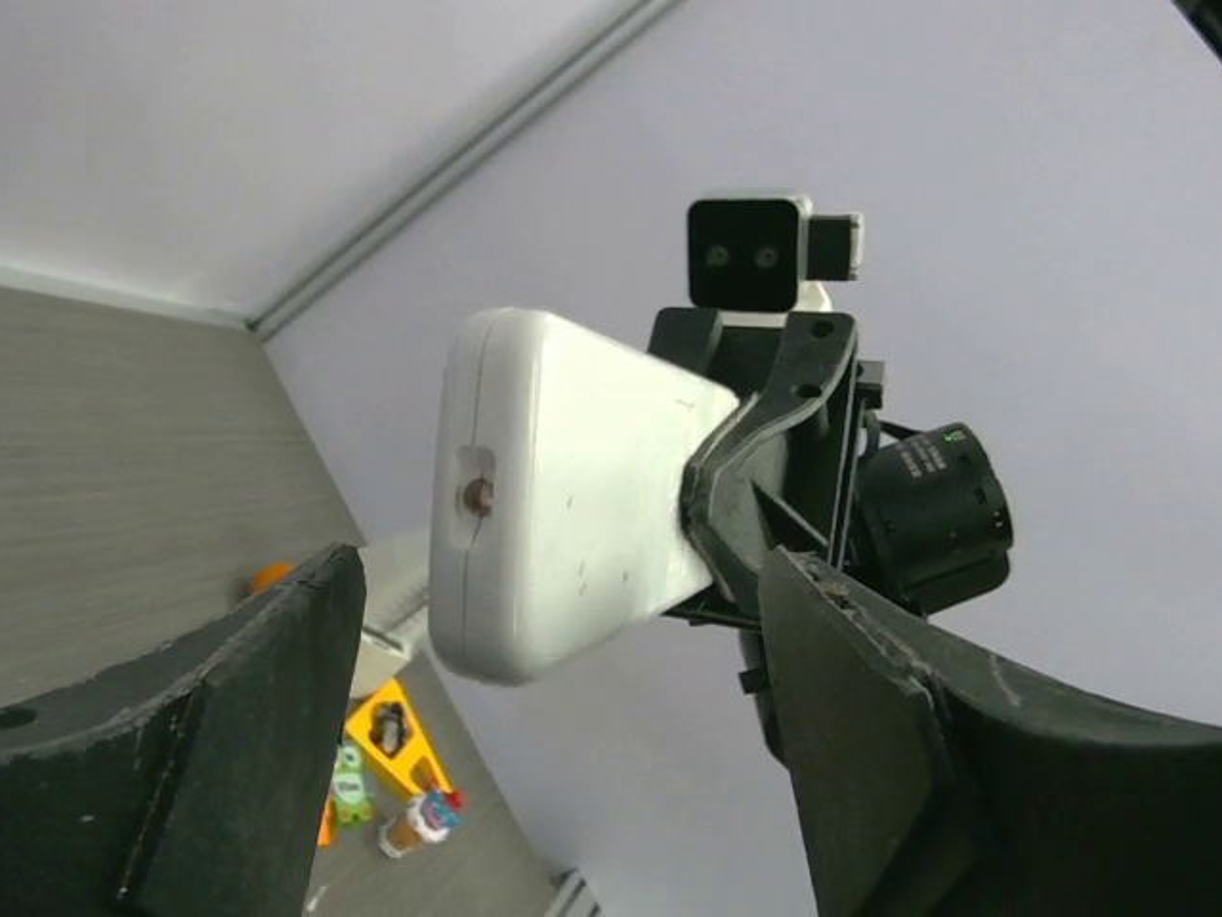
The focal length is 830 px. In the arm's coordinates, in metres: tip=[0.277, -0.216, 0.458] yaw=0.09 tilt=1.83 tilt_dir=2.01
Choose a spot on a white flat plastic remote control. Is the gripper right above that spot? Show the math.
White flat plastic remote control: pixel (562, 493)
Going straight down, the gripper lands at: (572, 562)
Error right in the image ~ -0.020 m
Error up in the image ~ -0.020 m (measured in the arm's xy plane; from this camera angle, the point appears above the landing spot)
Image right, in the arm's axes = (cos(yaw), sin(yaw)) = (cos(0.09), sin(0.09)) = (0.996, 0.090)
Image up, in the arm's axes = (-sin(yaw), cos(yaw)) = (-0.090, 0.996)
Move = error right * image right + error up * image up = -0.020 * (0.996, 0.090) + (-0.020) * (-0.090, 0.996) = (-0.018, -0.022) m
Goal = tip + move = (0.277, -0.216) + (-0.018, -0.022) = (0.259, -0.238) m
Distance to move = sqrt((-0.018)**2 + (-0.022)**2) = 0.028 m
Lined up (within 0.02 m)? 0.028 >= 0.02, so no
